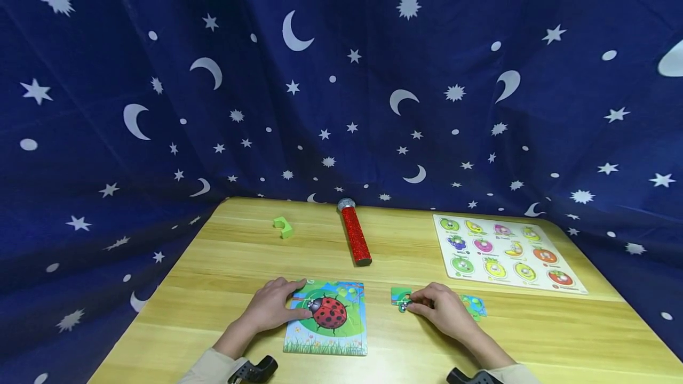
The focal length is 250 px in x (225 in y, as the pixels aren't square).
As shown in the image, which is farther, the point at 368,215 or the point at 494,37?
the point at 368,215

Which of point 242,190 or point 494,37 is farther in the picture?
point 242,190

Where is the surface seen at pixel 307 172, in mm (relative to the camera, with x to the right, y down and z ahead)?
(-77, -60, 668)

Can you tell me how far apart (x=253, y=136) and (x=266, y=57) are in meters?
0.210

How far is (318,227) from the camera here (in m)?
0.682

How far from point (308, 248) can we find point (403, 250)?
24.1cm

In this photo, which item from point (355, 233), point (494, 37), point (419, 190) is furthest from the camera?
point (419, 190)

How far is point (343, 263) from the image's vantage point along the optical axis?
588 mm

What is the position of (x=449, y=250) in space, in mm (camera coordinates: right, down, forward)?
(285, 162, 619)

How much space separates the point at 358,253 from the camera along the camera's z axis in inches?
22.74

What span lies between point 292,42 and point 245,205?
1.642ft

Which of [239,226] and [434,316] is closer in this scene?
[434,316]

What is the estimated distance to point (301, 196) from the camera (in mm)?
750

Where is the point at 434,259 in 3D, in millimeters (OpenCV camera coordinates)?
(240, 182, 600)

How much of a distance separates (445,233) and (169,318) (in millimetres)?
663

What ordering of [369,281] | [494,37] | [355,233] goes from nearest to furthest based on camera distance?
1. [494,37]
2. [369,281]
3. [355,233]

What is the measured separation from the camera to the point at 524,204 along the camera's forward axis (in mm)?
684

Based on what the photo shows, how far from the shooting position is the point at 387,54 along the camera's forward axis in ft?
1.482

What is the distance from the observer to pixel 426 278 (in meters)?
0.557

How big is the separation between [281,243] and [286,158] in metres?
0.245

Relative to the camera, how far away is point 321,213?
73.4cm

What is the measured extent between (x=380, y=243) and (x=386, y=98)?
1.265 feet

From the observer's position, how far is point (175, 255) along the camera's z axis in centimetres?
56.8
